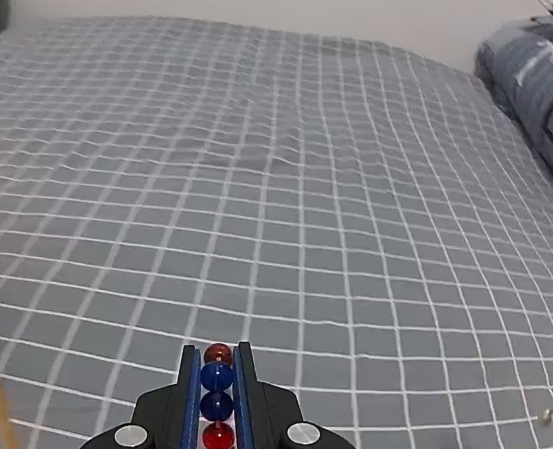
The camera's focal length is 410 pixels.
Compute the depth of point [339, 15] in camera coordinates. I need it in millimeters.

Around 986 millimeters.

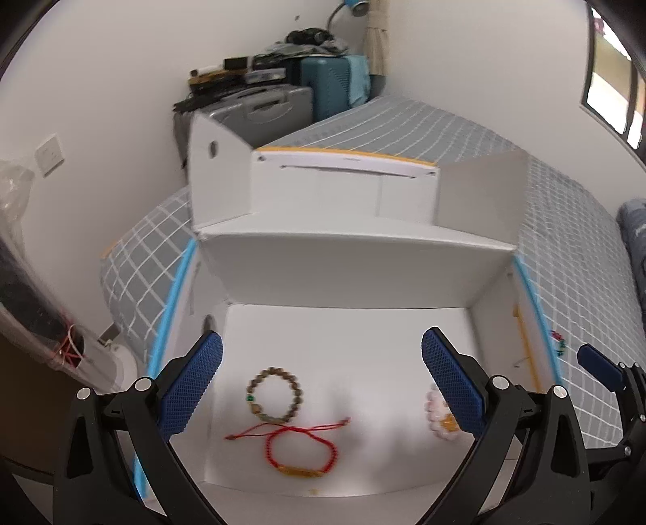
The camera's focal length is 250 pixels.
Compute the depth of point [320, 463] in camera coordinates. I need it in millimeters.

Around 182 millimeters.

